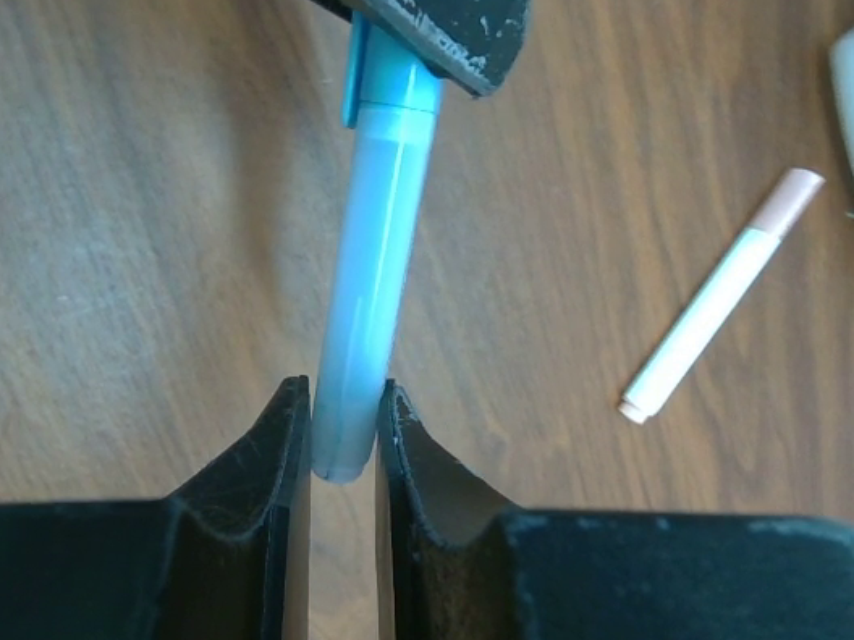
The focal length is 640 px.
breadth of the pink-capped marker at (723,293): 1.5 cm.
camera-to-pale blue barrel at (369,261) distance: 12.5 cm.
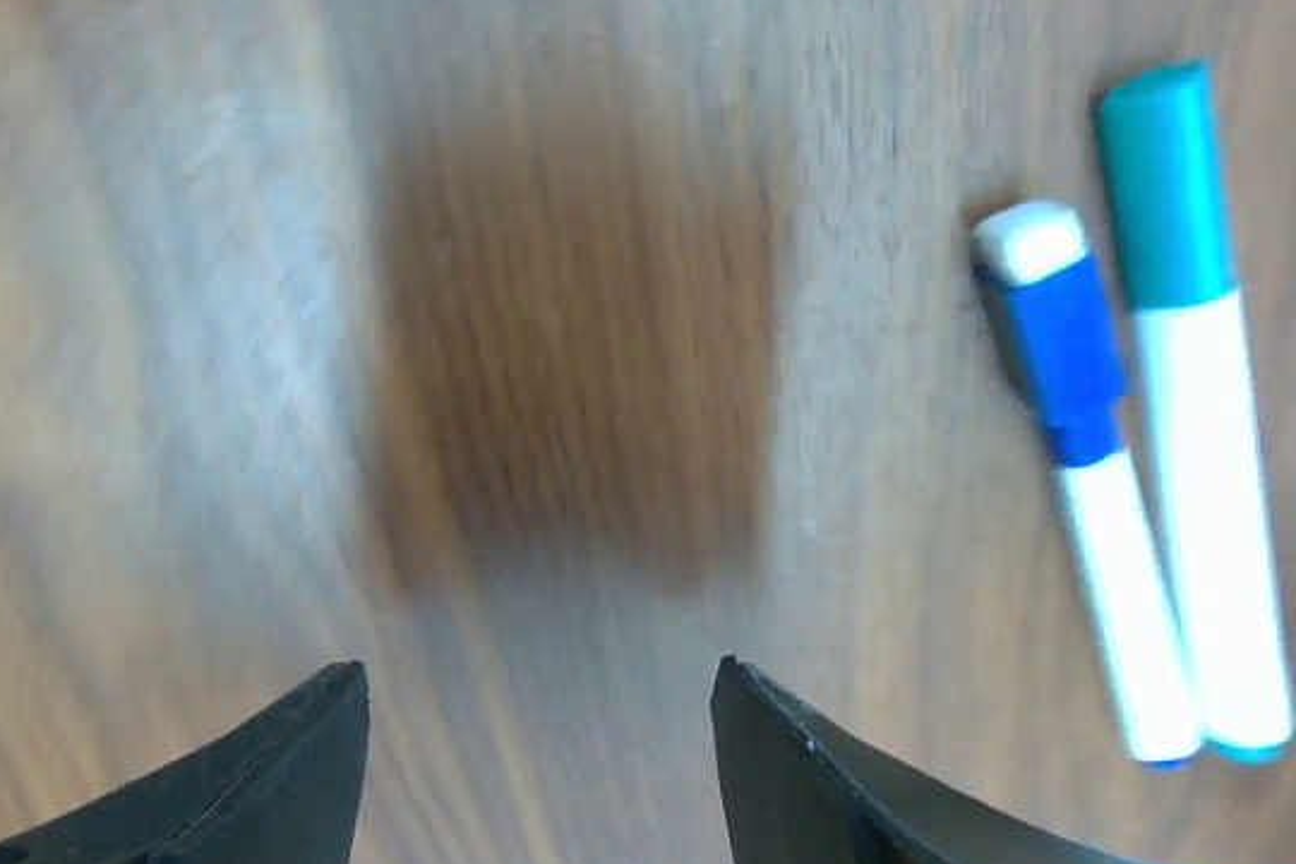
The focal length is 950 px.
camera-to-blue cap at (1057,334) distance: 13.1 cm.
